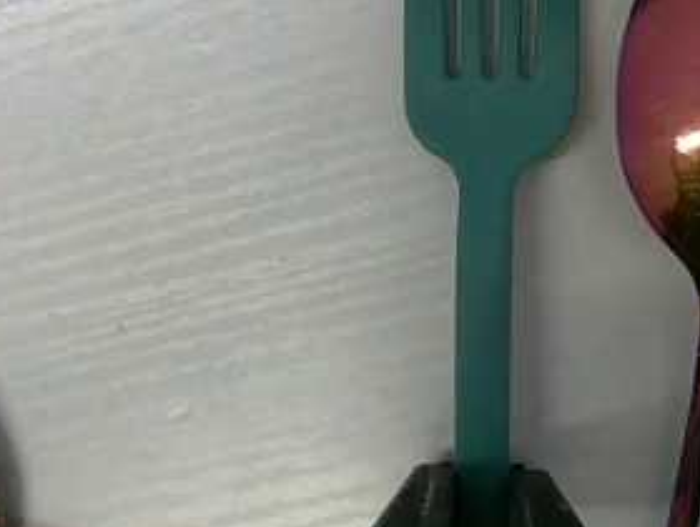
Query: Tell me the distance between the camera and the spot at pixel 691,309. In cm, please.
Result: 13.4
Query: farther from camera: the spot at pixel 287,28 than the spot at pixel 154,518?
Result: No.
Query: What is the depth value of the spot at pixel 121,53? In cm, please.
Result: 14.0
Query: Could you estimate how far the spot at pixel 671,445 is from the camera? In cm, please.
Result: 14.0
